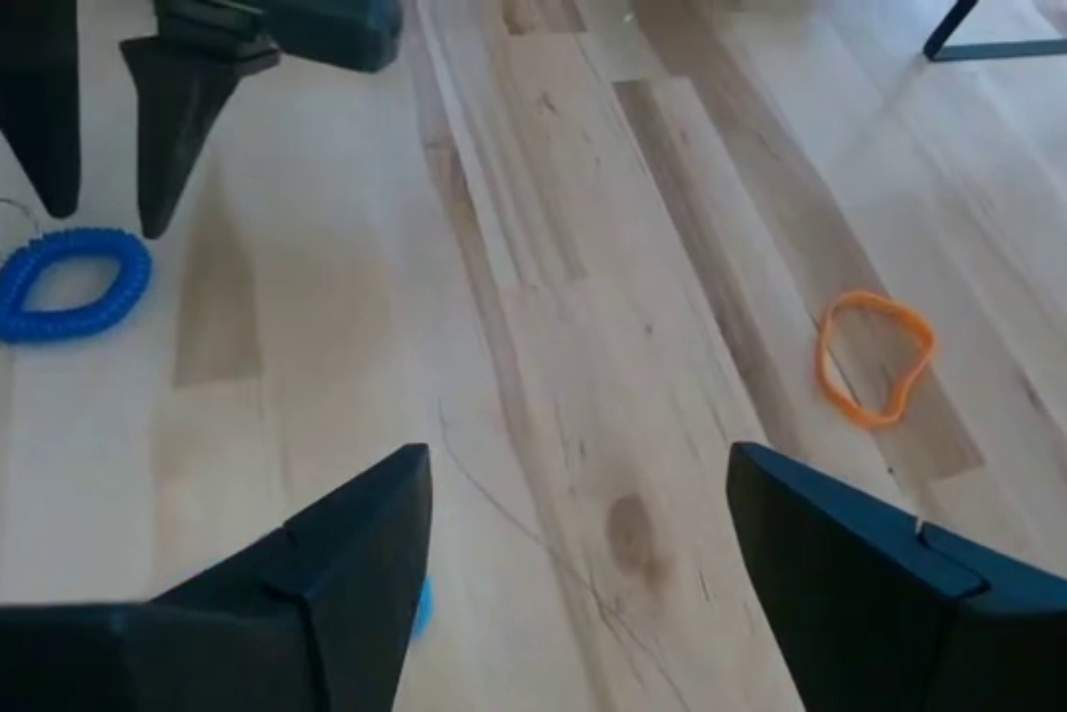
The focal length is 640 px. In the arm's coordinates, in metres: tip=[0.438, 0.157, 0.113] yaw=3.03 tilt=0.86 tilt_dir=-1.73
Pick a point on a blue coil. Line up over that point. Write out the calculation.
Blue coil: pixel (12, 325)
Spot straight below the gripper: (542, 582)
Gap right in the image ~ -0.188 m
Gap up in the image ~ 0.078 m
Image right, in the arm's axes = (cos(yaw), sin(yaw)) = (cos(3.03), sin(3.03)) = (-0.994, 0.111)
Image up, in the arm's axes = (-sin(yaw), cos(yaw)) = (-0.111, -0.994)
Move = gap right * image right + gap up * image up = -0.188 * (-0.994, 0.111) + 0.078 * (-0.111, -0.994) = (0.178, -0.098) m
Goal = tip + move = (0.438, 0.157) + (0.178, -0.098) = (0.616, 0.059) m
Distance to move = sqrt(0.178**2 + (-0.098)**2) = 0.203 m
Lined up before the move (within 0.02 m)? 0.203 >= 0.02, so no
